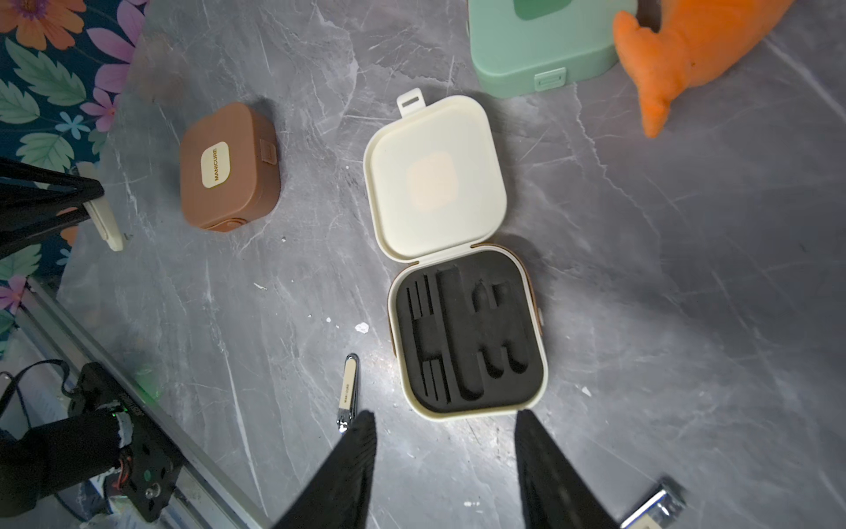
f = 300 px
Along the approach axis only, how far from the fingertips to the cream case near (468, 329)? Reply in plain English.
Approx. 11.3 centimeters.
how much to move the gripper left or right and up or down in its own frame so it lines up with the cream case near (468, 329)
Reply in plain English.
It's 2.7 centimeters right and 5.3 centimeters down.
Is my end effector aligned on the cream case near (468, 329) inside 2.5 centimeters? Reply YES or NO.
NO
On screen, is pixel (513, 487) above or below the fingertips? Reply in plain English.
Pixel (513, 487) appears below the fingertips in the photo.
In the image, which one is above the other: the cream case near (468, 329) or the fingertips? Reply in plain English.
The cream case near (468, 329) appears above the fingertips in the image.
